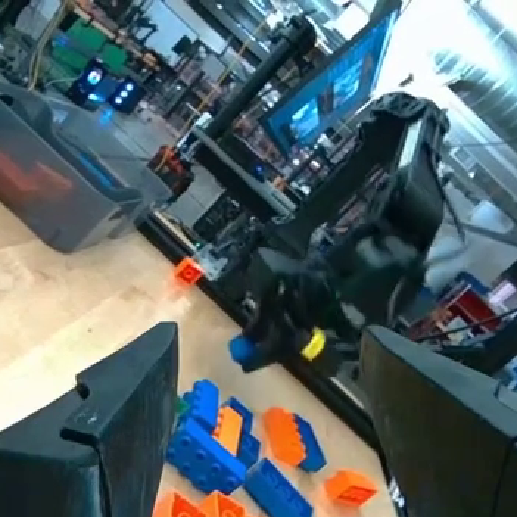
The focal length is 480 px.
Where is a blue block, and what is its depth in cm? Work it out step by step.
Pixel: (199, 457)
Endpoints: (186, 477), (219, 444)
Size in pixels = √((219 − 186)² + (477 − 444)²) = 47 px
Physical size ≈ 3.6 cm
Depth = focal length × physical size / size in pixels = 480 × 3.6 / 47 = 36.8 cm
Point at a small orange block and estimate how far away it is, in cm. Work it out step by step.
Pixel: (351, 486)
Endpoints: (324, 482), (373, 493)
Size in pixels = √((373 − 324)² + (493 − 482)²) = 50 px
Physical size ≈ 5.6 cm
Depth = focal length × physical size / size in pixels = 480 × 5.6 / 50 = 53.8 cm
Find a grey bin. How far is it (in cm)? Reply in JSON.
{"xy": [36, 148], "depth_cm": 49.0}
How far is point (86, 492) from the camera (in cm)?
6.0
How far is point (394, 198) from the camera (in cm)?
49.4
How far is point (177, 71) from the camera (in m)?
4.539
